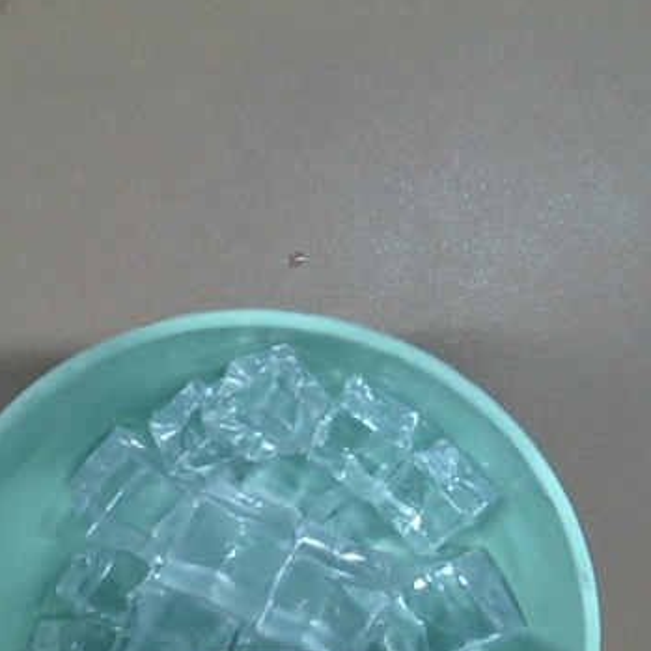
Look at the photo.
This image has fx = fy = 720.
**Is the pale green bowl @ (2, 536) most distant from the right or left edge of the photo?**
right

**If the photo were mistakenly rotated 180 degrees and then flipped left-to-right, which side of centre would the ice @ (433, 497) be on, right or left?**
right

